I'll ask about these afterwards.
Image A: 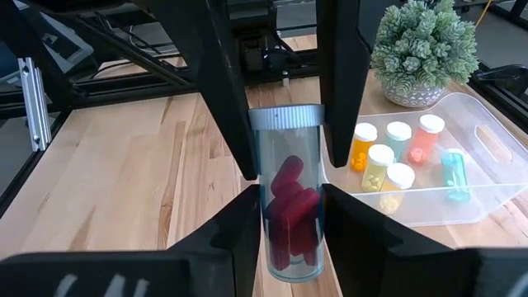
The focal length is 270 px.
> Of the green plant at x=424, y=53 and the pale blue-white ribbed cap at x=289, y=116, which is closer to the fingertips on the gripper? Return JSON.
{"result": "pale blue-white ribbed cap"}
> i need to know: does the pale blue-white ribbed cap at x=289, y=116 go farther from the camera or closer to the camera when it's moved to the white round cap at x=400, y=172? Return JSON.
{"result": "farther"}
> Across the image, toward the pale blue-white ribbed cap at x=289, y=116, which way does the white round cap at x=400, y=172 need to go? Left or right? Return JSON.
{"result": "left"}
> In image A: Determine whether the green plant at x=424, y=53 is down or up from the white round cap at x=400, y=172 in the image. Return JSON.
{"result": "up"}
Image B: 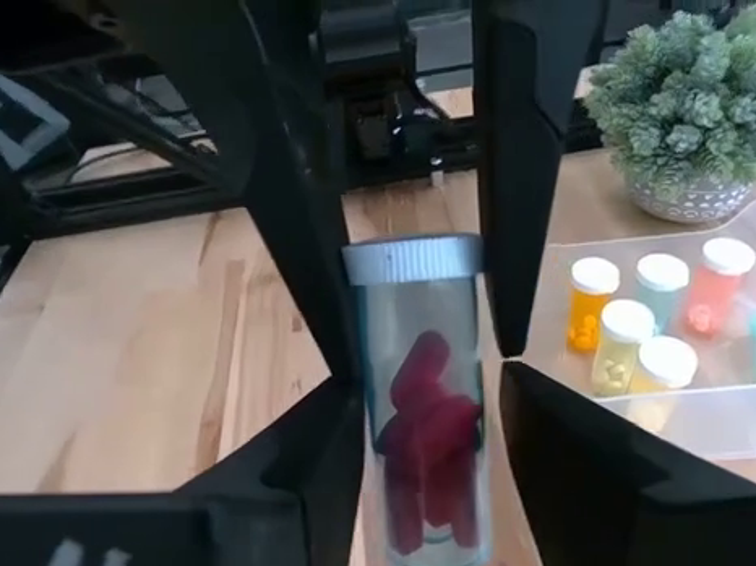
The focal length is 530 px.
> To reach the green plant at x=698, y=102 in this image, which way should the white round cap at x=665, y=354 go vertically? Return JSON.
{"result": "up"}
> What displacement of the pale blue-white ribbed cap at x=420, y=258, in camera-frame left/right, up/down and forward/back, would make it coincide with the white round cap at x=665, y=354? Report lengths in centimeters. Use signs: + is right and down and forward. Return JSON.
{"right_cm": 13.4, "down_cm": 3.7, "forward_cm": 17.9}
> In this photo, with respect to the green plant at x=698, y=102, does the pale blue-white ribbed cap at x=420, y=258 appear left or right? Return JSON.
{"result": "left"}
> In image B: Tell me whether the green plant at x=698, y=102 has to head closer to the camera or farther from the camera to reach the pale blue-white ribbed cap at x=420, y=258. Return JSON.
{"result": "closer"}
